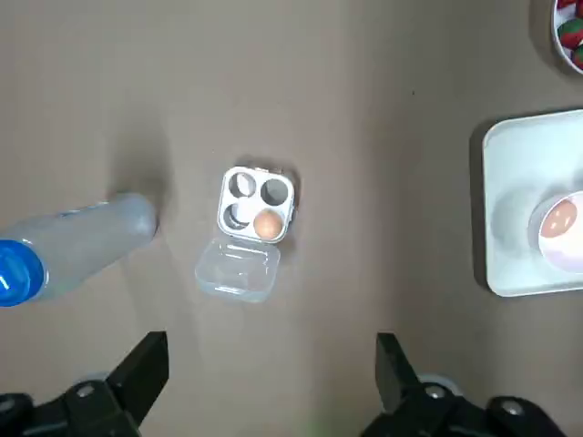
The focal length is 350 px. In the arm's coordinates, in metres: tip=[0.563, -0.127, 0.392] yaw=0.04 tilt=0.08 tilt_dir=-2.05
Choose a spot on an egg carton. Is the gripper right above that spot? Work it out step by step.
Egg carton: pixel (250, 190)
Where the gripper would land: (301, 207)
Offset right in the image ≈ -0.076 m
Offset up in the image ≈ 0.028 m
Image right, in the arm's axes = (cos(yaw), sin(yaw)) = (cos(0.04), sin(0.04)) = (0.999, 0.040)
Image up, in the arm's axes = (-sin(yaw), cos(yaw)) = (-0.040, 0.999)
Move = offset right × image right + offset up × image up = -0.076 × (0.999, 0.040) + 0.028 × (-0.040, 0.999) = (-0.077, 0.025) m
Goal = tip + move = (0.563, -0.127) + (-0.077, 0.025) = (0.486, -0.102) m
Length of the move = √((-0.077)² + 0.025²) = 0.081 m
Lined up (within 0.02 m)? 0.081 ≥ 0.02, so no
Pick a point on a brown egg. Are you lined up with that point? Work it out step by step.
Brown egg: pixel (268, 223)
Where the gripper would land: (301, 207)
Offset right in the image ≈ -0.047 m
Offset up in the image ≈ -0.015 m
Image right, in the arm's axes = (cos(yaw), sin(yaw)) = (cos(0.04), sin(0.04)) = (0.999, 0.040)
Image up, in the arm's axes = (-sin(yaw), cos(yaw)) = (-0.040, 0.999)
Move = offset right × image right + offset up × image up = -0.047 × (0.999, 0.040) + (-0.015) × (-0.040, 0.999) = (-0.046, -0.017) m
Goal = tip + move = (0.563, -0.127) + (-0.046, -0.017) = (0.517, -0.144) m
Length of the move = √((-0.046)² + (-0.017)²) = 0.049 m
Lined up (within 0.02 m)? 0.049 ≥ 0.02, so no
